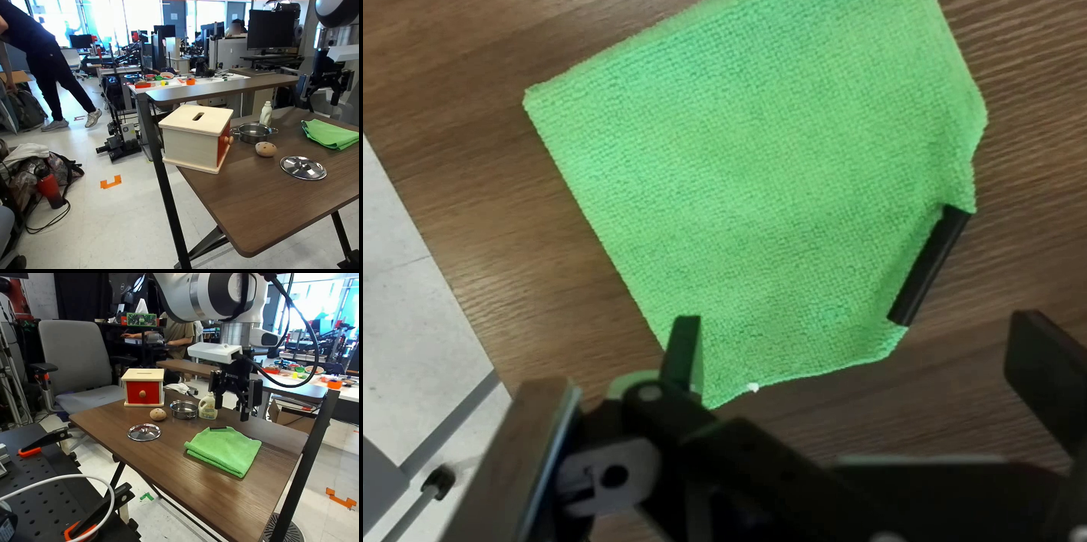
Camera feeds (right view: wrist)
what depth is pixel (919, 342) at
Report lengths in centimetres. 24.9 centimetres.
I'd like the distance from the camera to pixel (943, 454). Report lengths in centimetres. 26.7 centimetres.
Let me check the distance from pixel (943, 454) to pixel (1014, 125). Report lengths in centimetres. 15.6 centimetres.
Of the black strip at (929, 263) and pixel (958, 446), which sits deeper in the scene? Pixel (958, 446).
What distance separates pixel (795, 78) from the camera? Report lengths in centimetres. 21.6 centimetres.
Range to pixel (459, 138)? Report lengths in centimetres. 24.5 centimetres.
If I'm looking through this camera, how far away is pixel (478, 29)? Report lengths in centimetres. 23.0 centimetres.
